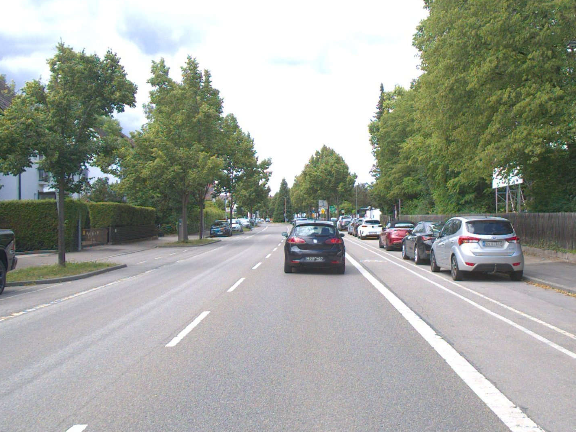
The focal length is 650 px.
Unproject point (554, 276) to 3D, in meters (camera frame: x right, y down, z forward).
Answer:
(6.56, 1.43, 15.75)

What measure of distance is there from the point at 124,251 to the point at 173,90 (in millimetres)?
12151

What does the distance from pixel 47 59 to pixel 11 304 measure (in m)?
9.44

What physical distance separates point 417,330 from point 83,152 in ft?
49.4

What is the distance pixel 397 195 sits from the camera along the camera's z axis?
182ft

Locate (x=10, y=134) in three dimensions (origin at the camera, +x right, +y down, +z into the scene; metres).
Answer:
(-7.78, -2.19, 18.83)

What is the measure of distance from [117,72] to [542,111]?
1383 cm

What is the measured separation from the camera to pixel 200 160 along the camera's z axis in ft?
130

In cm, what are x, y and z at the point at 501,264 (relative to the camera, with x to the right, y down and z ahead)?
(535, 117, 1611)

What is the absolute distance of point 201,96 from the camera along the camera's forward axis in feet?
134

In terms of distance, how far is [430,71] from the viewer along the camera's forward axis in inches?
1021

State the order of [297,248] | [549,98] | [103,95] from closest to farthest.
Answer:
[297,248] → [549,98] → [103,95]

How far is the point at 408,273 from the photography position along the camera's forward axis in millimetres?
18360

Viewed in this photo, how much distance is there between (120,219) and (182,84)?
870 centimetres

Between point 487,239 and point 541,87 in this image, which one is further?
point 541,87

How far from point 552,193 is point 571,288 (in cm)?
1093

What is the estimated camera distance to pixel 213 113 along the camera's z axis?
39094mm

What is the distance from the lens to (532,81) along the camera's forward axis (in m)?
21.0

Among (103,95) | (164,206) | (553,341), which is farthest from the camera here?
(164,206)

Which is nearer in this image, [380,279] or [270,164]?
[380,279]

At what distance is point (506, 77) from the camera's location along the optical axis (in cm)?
2435

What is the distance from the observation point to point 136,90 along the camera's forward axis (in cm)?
2060

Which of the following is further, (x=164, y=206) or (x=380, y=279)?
(x=164, y=206)
